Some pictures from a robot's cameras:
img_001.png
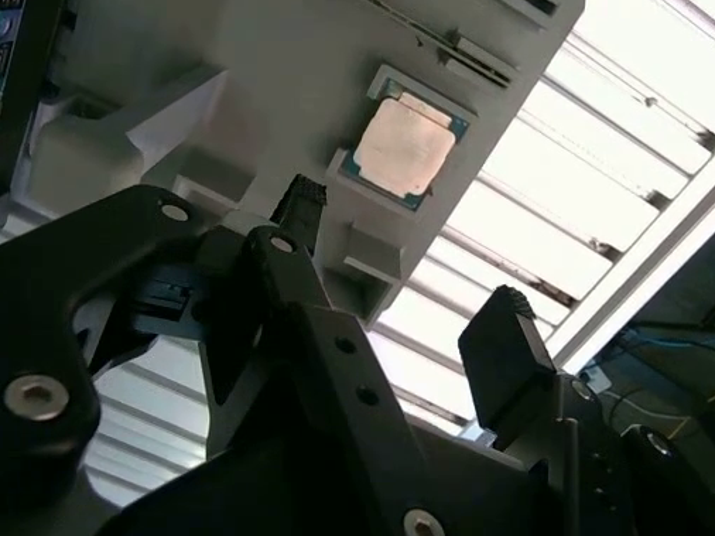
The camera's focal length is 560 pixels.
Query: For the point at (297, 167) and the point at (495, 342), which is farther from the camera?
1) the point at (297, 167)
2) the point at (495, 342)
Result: 1)
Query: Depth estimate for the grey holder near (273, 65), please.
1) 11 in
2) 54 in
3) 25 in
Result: 1)
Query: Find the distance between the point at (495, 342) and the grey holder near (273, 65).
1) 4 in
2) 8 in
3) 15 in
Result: 2)
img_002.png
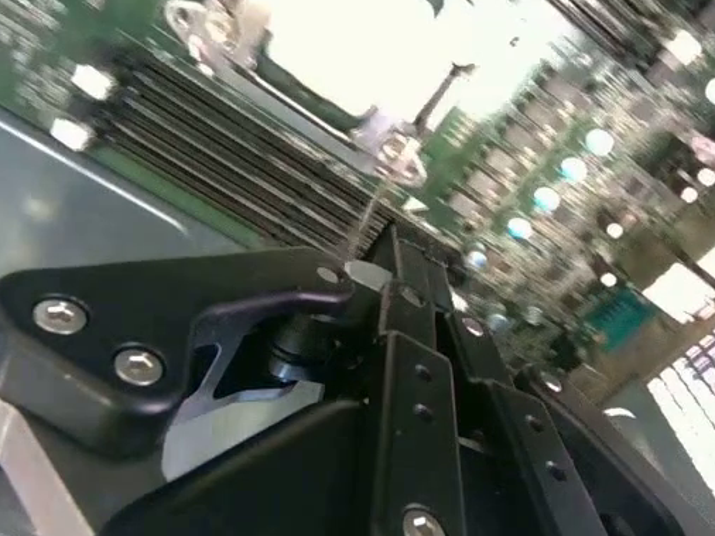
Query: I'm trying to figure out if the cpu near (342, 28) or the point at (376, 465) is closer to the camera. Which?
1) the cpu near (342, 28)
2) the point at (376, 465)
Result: 2)
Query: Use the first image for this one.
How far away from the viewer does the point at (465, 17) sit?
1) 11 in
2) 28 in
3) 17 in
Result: 1)
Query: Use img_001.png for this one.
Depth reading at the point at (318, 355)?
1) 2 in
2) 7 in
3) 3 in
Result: 3)
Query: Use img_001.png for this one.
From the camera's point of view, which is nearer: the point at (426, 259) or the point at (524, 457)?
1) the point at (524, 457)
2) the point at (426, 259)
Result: 1)
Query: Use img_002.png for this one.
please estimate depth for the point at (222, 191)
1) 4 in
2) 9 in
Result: 2)
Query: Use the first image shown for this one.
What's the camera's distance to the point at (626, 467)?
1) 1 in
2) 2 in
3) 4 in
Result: 3)
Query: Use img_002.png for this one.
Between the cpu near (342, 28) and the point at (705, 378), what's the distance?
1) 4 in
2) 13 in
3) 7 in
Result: 3)
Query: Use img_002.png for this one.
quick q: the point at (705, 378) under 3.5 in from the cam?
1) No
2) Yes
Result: 1)
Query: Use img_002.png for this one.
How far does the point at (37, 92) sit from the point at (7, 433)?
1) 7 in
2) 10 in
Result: 1)
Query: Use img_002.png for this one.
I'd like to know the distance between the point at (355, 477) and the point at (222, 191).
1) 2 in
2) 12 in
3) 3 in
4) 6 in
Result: 4)
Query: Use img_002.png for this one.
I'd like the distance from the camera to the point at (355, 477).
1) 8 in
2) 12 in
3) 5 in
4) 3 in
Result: 4)
